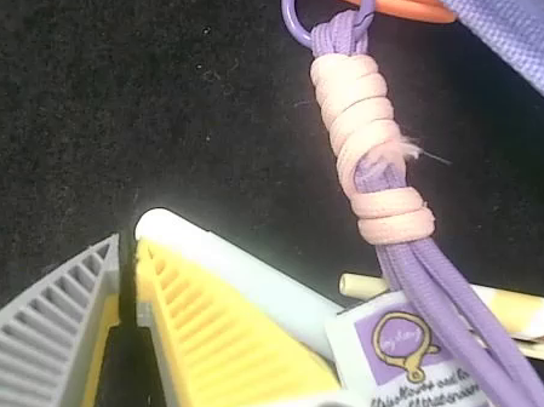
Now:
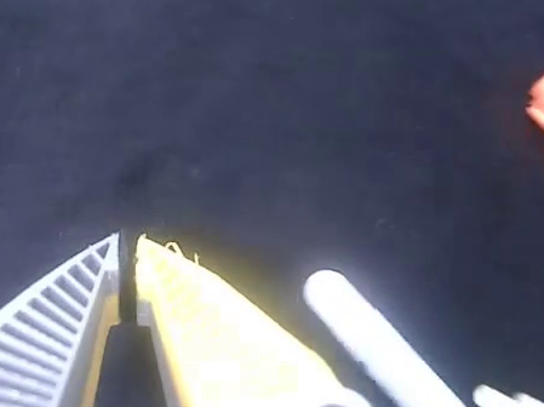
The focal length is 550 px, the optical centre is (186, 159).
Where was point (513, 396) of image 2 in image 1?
[373, 275]
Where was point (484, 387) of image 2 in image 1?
[341, 275]
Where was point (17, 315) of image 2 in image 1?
on the gripper
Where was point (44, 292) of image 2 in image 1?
on the gripper
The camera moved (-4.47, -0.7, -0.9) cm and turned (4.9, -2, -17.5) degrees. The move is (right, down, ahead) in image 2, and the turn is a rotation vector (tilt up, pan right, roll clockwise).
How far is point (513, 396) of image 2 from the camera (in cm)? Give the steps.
Same point in image 1: (373, 275)
Lens distortion: small
With the camera's turn undone = (373, 275) rotated by (-4.9, 2, 17.5) degrees = (347, 382)
Parallax in x = 347 - 513 = -166 px
Pixels from centre = 347 - 186 = 161 px
Depth = (focal length * move right - pixels from centre * move ahead) / parallax = (550 * (-4.47) - 161 * (-0.9)) / (-166) = (-2458.5 - (-144.9)) / (-166) = -2313.6 / (-166) = 13.9 cm
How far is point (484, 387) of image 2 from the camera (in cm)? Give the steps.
Same point in image 1: (341, 275)
Lens distortion: small
With the camera's turn undone = (341, 275) rotated by (-4.9, 2, 17.5) degrees = (315, 372)
Parallax in x = 315 - 484 = -169 px
Pixels from centre = 315 - 186 = 129 px
Depth = (focal length * move right - pixels from centre * move ahead) / parallax = (550 * (-4.47) - 129 * (-0.9)) / (-169) = (-2458.5 - (-116.1)) / (-169) = -2342.4 / (-169) = 13.9 cm
